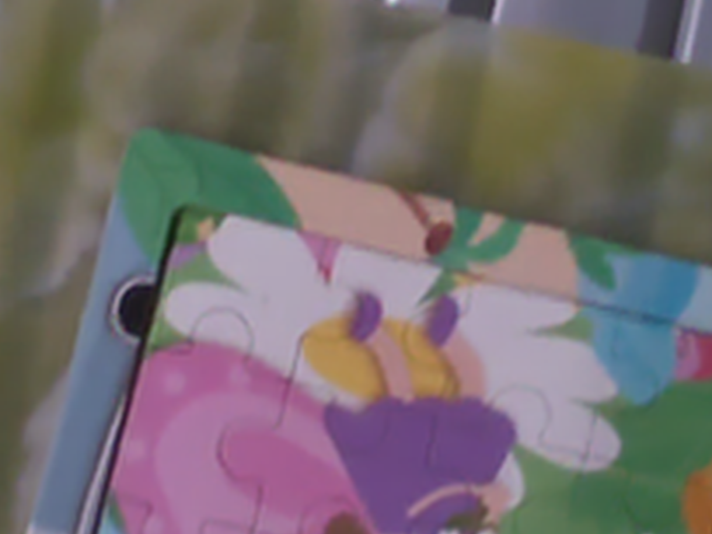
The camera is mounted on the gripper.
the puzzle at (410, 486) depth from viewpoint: 317 mm
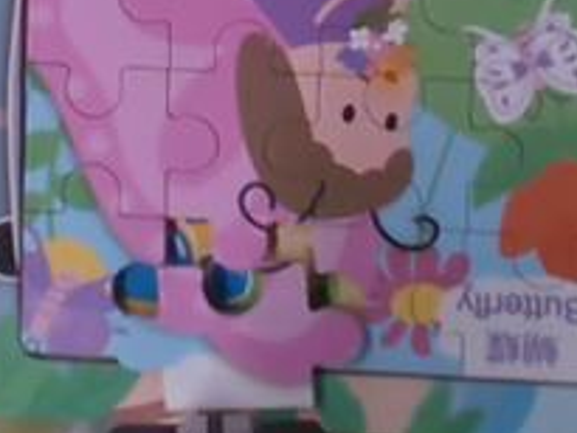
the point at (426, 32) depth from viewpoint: 257 mm
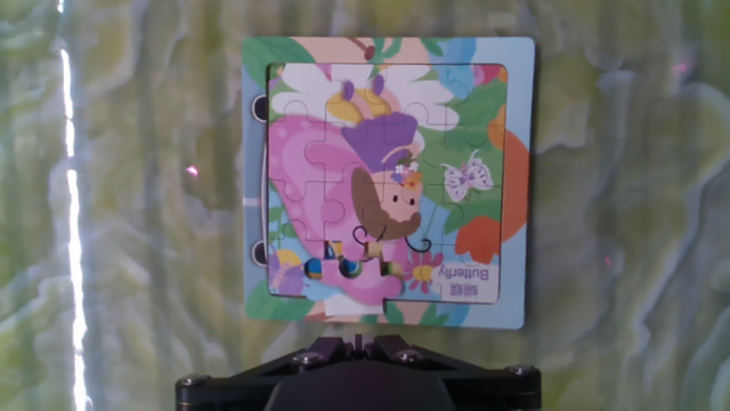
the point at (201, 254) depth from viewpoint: 282 mm
